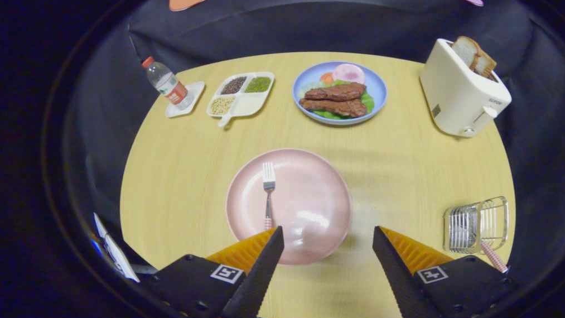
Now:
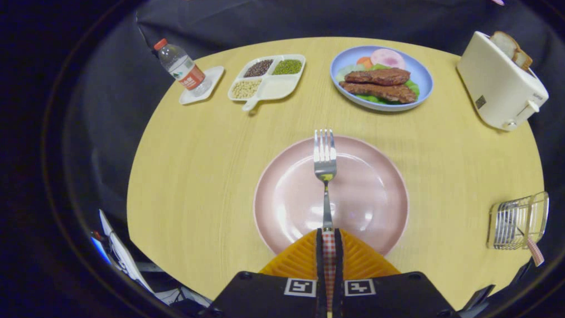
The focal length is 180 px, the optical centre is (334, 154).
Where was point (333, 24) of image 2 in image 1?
[305, 39]
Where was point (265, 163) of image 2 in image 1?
[236, 171]
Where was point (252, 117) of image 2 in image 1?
[226, 131]
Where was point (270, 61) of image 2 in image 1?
[244, 79]
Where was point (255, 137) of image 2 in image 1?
[228, 149]
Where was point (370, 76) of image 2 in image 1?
[326, 93]
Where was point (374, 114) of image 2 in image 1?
[329, 128]
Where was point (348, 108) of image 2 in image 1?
[307, 123]
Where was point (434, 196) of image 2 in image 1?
[382, 200]
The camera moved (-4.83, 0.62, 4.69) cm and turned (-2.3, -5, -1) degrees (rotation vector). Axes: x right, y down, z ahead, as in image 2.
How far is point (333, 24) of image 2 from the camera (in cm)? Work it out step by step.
Match in image 1: (305, 39)
Lens distortion: too large to triangulate
Depth by eye ≈ 44.0 cm
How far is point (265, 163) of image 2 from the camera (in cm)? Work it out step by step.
Match in image 1: (236, 171)
Lens distortion: too large to triangulate
Depth by eye ≈ 26.4 cm
